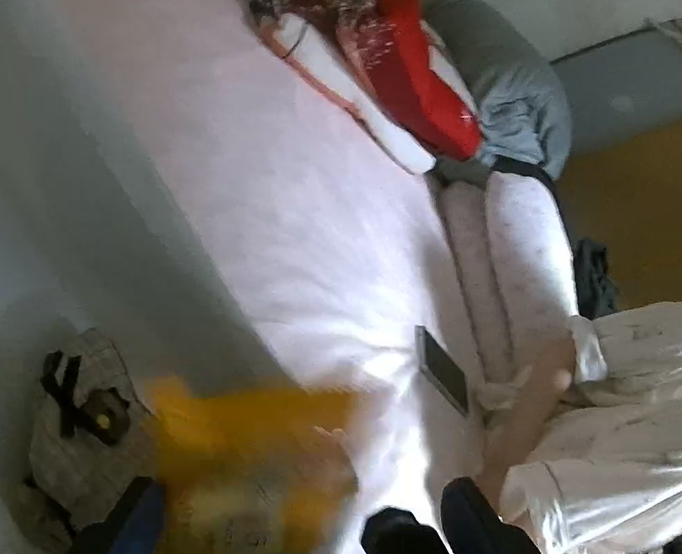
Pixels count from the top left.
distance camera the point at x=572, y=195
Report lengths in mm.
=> 1103 millimeters.
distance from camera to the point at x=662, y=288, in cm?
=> 87.2 centimeters.
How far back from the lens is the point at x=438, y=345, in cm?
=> 59.7 centimeters.
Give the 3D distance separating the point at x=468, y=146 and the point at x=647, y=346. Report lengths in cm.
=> 52.5 centimeters.
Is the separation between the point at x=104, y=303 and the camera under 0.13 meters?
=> No.
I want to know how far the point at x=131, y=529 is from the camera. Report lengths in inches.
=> 2.9 inches.
